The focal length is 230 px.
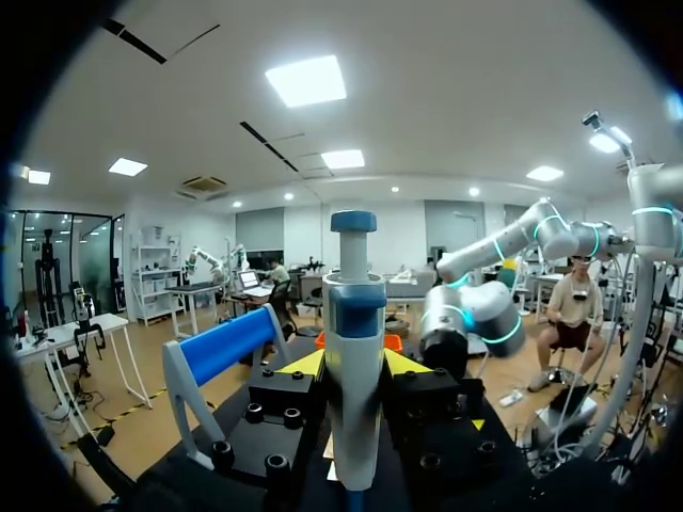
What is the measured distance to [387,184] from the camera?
4221 millimetres

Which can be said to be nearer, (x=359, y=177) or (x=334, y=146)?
(x=334, y=146)

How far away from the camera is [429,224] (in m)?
5.208

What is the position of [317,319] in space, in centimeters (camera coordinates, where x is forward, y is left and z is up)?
(365.7, 58.3, -86.5)

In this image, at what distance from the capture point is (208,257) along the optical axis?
2486 mm

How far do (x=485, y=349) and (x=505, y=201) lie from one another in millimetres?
4569

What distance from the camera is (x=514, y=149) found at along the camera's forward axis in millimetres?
2326

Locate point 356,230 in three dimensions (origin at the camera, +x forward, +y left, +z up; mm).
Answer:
(79, -1, 13)

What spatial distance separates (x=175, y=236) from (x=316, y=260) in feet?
11.120

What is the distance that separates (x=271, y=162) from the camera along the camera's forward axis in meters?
3.098

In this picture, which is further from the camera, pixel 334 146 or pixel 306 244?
pixel 306 244

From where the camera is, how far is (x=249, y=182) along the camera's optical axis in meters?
3.850

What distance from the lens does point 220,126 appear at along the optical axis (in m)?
1.818

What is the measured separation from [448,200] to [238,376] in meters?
5.588

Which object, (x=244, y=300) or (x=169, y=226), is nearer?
(x=244, y=300)

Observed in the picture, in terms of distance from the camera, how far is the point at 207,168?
9.073 feet

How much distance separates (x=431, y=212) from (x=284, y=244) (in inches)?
144.97

